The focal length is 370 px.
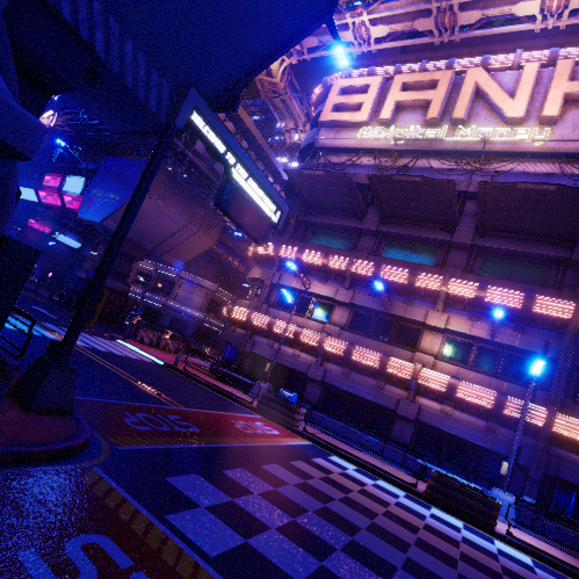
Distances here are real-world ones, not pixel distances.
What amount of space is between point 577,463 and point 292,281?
51.1 feet

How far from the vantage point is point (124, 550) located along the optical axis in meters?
4.09

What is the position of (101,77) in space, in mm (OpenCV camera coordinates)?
(-4638, -5221, 8734)

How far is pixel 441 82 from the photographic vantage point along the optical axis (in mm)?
22138

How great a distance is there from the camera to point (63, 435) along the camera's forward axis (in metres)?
5.79

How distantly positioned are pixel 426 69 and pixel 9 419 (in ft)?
90.4

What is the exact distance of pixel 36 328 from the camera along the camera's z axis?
15.1 meters

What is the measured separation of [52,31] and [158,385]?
37.3ft

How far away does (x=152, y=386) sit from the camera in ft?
44.0

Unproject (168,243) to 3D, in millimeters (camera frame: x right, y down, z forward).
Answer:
(-11521, -4393, 34263)

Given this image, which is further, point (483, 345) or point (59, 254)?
point (59, 254)

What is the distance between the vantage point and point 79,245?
5697 centimetres

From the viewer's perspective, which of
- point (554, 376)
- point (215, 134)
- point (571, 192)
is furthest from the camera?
point (554, 376)

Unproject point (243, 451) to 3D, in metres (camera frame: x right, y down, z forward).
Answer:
(-1.30, 4.43, 10.06)

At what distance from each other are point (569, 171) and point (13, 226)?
5648cm

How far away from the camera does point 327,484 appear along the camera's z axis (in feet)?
34.3

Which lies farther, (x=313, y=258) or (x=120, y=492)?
(x=313, y=258)

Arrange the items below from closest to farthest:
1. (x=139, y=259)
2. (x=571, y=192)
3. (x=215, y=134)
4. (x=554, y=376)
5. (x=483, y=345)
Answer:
(x=215, y=134) → (x=571, y=192) → (x=554, y=376) → (x=483, y=345) → (x=139, y=259)

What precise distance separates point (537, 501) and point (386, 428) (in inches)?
249

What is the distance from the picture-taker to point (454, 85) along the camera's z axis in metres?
22.5

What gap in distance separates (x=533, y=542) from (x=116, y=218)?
31.3 m

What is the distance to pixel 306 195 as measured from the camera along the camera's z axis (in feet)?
77.4
